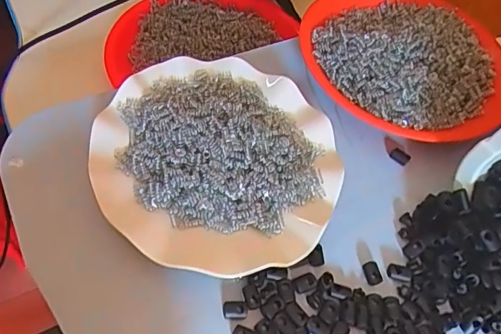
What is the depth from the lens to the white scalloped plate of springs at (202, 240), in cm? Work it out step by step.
Opposite edges: (88, 167), (344, 169)
Real size across the line of sight ~ 19.5 cm
Apparent size = sqrt((344 - 88)**2 + (169 - 167)**2) = 256 px
Focal length ~ 450 px
Depth = focal length * real size / apparent size = 450 * 19.5 / 256 = 34.3 cm
